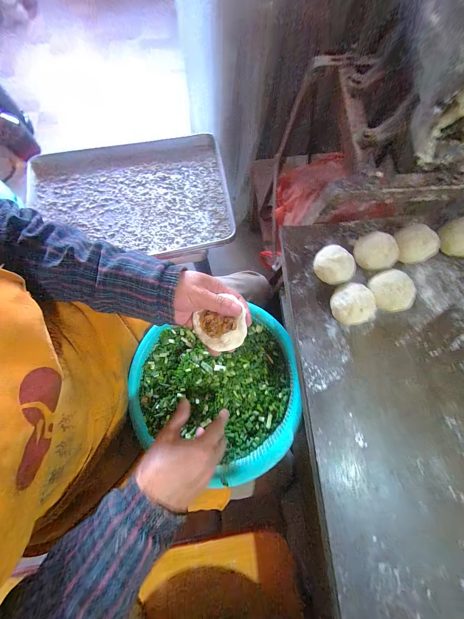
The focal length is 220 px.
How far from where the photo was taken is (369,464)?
0.284 meters

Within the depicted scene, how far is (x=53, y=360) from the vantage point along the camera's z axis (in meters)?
0.193

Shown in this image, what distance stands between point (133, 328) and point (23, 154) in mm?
1845

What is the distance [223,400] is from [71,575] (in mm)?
240

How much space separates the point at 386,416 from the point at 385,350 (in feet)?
0.294

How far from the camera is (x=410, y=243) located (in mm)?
317

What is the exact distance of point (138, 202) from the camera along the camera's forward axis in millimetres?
698

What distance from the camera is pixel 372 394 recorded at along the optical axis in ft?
0.985

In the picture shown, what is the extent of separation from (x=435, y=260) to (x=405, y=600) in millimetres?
448

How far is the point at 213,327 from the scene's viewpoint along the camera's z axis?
27.4 cm

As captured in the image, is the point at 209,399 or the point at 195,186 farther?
the point at 195,186

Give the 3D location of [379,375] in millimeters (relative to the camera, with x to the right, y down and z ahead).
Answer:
(209, 94, 306)

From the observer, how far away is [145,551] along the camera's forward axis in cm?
19.8

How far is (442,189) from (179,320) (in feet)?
1.431

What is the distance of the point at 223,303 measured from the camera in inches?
10.65

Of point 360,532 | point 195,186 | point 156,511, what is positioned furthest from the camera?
point 195,186

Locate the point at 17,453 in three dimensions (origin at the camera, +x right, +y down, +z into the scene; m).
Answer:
(-0.144, 0.096, 0.145)

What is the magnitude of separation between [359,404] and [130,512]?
295 millimetres

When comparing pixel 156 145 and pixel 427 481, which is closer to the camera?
pixel 427 481

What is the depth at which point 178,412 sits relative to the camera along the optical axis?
304 mm

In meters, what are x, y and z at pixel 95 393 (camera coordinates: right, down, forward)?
(-0.182, 0.112, 0.288)

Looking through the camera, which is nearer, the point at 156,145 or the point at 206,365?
the point at 206,365

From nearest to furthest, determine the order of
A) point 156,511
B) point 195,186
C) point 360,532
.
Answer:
point 156,511 < point 360,532 < point 195,186
